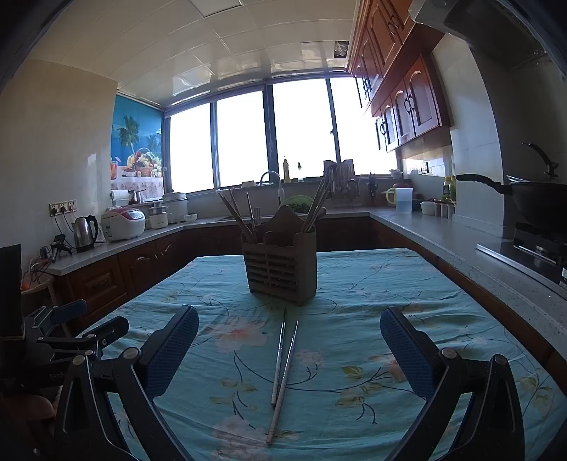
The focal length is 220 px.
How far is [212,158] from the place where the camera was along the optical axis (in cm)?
222.6

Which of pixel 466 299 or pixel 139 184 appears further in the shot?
pixel 139 184

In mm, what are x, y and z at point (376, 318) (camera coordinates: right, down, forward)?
(137, 118, 305)

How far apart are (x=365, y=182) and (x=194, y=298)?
2.084 m

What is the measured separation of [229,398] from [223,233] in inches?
63.13

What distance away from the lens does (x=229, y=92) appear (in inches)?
77.29

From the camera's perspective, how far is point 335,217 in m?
1.383

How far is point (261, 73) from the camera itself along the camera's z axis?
1761 mm

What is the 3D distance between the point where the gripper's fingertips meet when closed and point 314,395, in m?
0.135

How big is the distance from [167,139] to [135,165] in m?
0.681

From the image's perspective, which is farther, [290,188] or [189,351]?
[290,188]

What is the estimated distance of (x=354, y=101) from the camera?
2.019 meters

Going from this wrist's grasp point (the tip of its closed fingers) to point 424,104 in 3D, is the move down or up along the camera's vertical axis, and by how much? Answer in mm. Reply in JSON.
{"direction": "up", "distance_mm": 710}

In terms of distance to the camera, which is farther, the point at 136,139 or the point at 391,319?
the point at 136,139

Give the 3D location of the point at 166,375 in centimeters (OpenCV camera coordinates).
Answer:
(-5.0, 5.4, 6.7)

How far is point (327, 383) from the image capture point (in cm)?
19.9

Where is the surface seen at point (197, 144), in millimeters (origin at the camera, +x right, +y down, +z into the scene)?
(-1054, -1140, 2200)

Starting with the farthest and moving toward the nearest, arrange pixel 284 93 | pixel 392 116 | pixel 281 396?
pixel 284 93, pixel 392 116, pixel 281 396

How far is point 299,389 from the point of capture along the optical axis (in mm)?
194

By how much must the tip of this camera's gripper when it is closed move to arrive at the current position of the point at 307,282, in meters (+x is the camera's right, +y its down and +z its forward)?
(0.034, 0.035, 0.260)

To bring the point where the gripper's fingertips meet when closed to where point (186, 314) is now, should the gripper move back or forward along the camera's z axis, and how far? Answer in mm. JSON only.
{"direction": "back", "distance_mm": 36}

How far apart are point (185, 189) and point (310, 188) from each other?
4.806 feet

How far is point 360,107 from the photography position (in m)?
2.018

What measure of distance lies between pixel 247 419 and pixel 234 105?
263.4 cm

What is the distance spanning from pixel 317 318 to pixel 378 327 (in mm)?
99

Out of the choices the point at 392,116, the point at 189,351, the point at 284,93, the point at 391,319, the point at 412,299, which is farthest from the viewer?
the point at 284,93

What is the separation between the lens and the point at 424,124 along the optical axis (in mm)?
806
